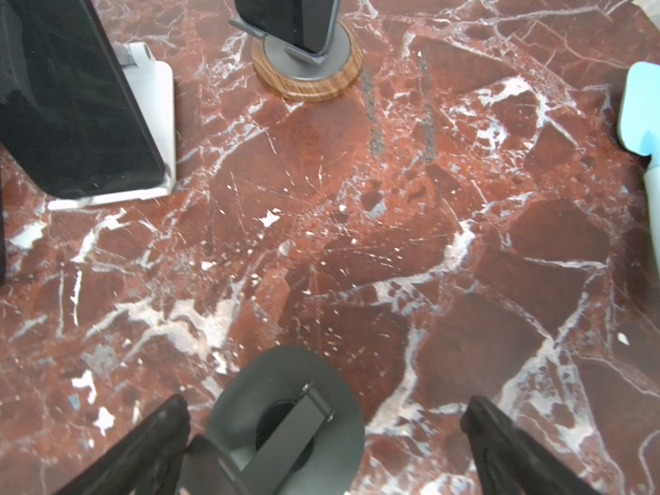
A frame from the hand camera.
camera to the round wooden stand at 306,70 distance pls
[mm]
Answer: roughly 222 millimeters
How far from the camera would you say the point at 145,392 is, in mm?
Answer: roughly 156 millimeters
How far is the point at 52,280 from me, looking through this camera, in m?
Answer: roughly 0.17 meters
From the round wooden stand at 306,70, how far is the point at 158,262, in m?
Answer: roughly 0.17 meters
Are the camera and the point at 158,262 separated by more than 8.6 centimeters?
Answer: yes
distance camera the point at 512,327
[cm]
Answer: roughly 18 centimeters
